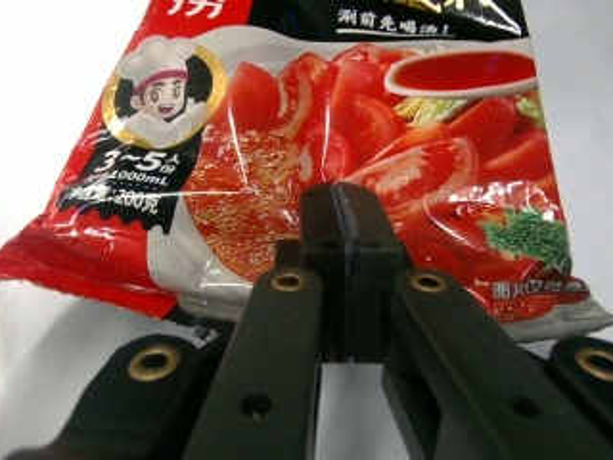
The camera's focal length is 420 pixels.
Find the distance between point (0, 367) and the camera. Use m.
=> 0.120 m
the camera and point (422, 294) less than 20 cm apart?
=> yes
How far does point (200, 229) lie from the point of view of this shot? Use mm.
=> 107 mm
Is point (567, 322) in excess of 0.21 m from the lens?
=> no
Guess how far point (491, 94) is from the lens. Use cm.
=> 12.7 cm
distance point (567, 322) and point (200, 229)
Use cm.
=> 8.6 cm
